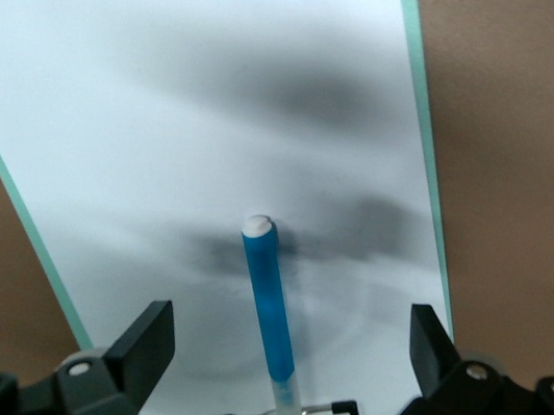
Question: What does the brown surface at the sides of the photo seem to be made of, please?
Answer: Possibly cardboard or brown paper

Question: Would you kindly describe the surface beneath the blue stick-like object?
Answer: It is over a white sheet with green edging, set on a brown surface.

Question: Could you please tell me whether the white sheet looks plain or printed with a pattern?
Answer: Plain, with only shadows on it

Question: Within 40 mm, is the end effector aimed at the marker located at column 267, row 300? Reply YES or NO.
Answer: YES

Question: How much further along its pointing direction must the tool tip go to reach the level of the marker located at column 267, row 300? Give it in mm. A rough figure will do. Answer in a sentence.
Answer: The fingertips would come level with the marker located at column 267, row 300 after a forward move of 47 mm.

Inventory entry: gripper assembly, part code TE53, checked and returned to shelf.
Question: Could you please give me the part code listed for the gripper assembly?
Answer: TE53

